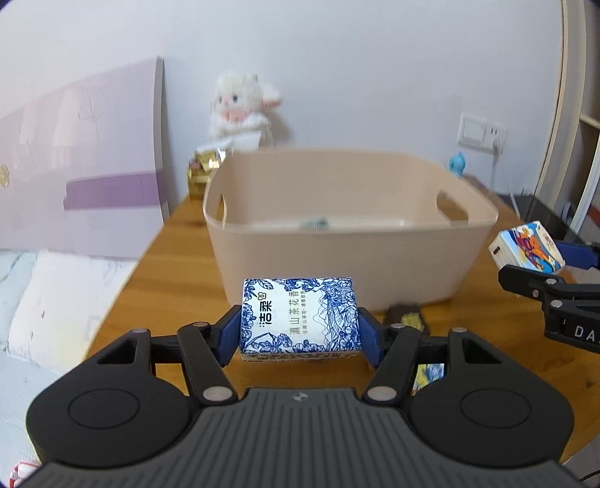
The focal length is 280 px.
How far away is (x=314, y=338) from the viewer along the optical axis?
123 millimetres

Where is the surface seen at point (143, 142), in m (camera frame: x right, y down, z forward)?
(-0.376, -0.246, 0.564)

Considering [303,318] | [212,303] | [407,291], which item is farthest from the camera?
[212,303]

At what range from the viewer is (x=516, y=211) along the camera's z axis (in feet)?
1.834

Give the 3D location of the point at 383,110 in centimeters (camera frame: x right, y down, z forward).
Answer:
(20.1, -32.8, 60.8)

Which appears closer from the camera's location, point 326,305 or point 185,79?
point 326,305

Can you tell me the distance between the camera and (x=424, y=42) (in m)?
0.496

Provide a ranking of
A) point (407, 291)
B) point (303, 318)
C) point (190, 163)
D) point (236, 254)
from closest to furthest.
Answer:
point (303, 318), point (236, 254), point (407, 291), point (190, 163)

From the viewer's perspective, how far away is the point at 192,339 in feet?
0.288

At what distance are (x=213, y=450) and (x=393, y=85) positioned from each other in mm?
719

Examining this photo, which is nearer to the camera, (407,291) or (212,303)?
(407,291)

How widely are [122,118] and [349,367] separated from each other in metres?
0.711

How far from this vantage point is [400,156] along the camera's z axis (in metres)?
0.374

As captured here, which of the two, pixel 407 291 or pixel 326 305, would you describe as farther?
pixel 407 291

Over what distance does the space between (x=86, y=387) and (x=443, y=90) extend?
0.789 metres

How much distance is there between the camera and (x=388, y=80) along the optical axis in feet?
1.845

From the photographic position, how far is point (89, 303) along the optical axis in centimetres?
58.1

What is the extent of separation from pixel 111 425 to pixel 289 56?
2.241 feet

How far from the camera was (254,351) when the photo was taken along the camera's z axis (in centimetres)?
11.9

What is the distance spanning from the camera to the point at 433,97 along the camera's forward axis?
577 mm

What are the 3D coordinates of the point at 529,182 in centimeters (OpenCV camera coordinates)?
(76.8, -21.1, 68.8)

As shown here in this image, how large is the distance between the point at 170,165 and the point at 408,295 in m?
0.674

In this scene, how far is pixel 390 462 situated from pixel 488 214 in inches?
11.31
